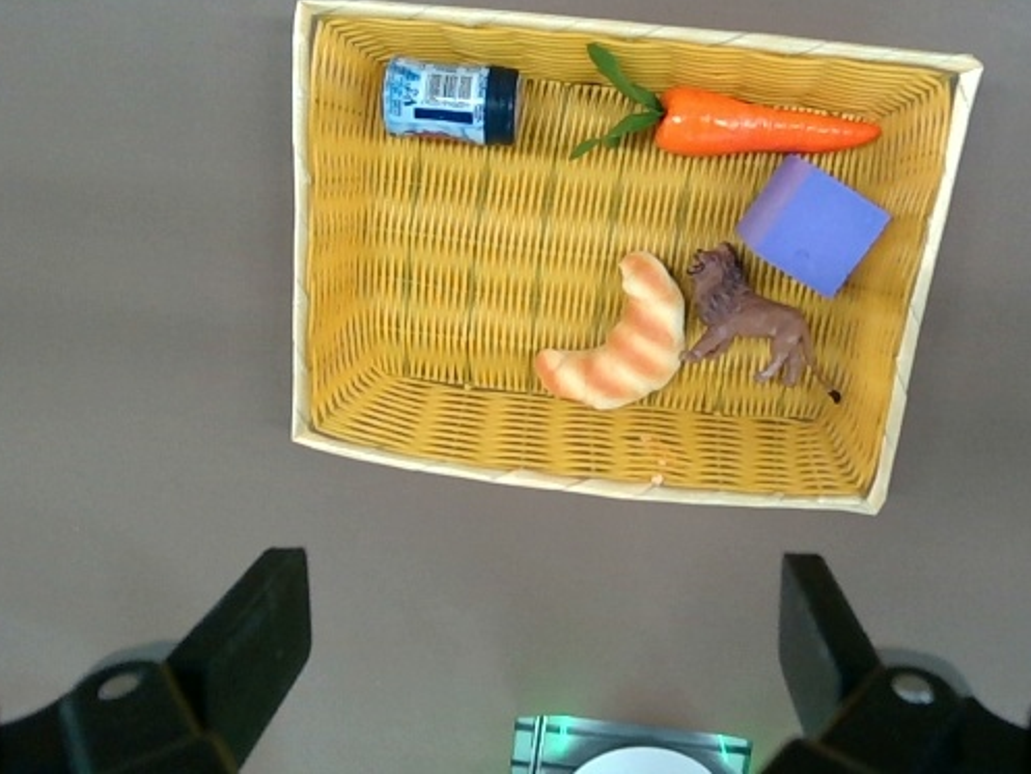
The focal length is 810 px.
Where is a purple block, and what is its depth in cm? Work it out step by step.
Position in the image: (812, 225)
Opposite edges: (759, 193), (862, 259)
Span in pixels = sqrt((862 - 759)^2 + (259 - 193)^2) = 122 px
True span: about 7.6 cm
Distance from the camera = focal length * true span / span in pixels = 810 * 7.6 / 122 = 50.5 cm
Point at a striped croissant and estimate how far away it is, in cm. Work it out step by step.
Position in the image: (619, 339)
Opposite edges: (574, 400), (678, 284)
Span in pixels = sqrt((678 - 574)^2 + (400 - 284)^2) = 156 px
True span: about 10.4 cm
Distance from the camera = focal length * true span / span in pixels = 810 * 10.4 / 156 = 54.0 cm
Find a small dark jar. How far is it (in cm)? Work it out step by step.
Position in the image: (449, 98)
Opposite edges: (383, 94), (515, 108)
Span in pixels = sqrt((515 - 383)^2 + (108 - 94)^2) = 133 px
True span: about 7.7 cm
Distance from the camera = focal length * true span / span in pixels = 810 * 7.7 / 133 = 46.9 cm
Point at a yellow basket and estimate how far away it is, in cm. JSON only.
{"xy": [623, 28], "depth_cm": 44.0}
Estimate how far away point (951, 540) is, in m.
0.596
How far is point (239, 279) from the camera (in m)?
0.554
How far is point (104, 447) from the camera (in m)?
0.591
